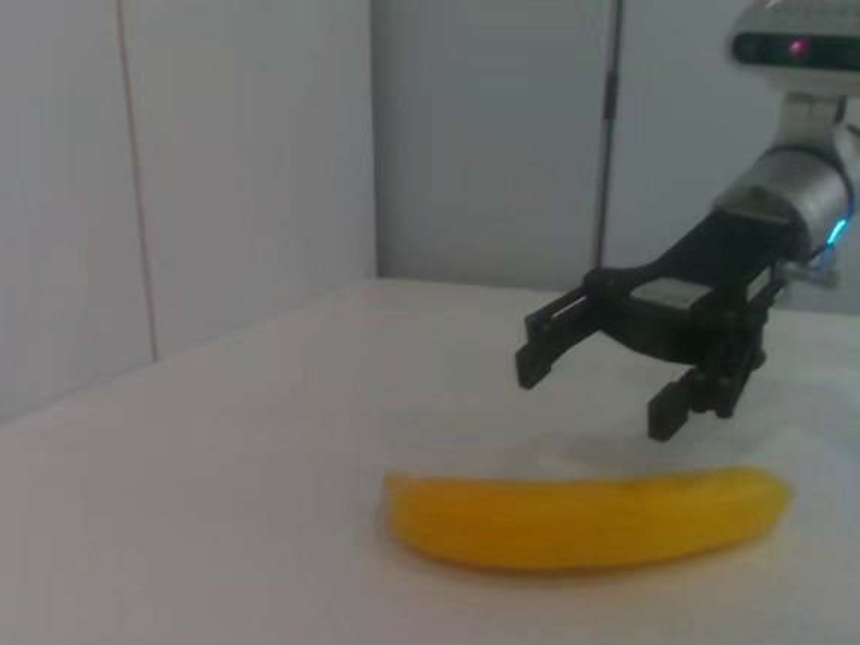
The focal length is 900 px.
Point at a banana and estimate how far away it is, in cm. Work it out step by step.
Location: (585, 516)
Opposite edges: (389, 526), (782, 516)
Size in the image = √((782 − 389)² + (526 − 516)²) = 393 px
Real size ≈ 17.9 cm
Depth = focal length × real size / size in the image = 900 × 17.9 / 393 = 41.0 cm
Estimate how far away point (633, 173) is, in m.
0.874
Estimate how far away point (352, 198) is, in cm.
95.2
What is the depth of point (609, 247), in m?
0.904
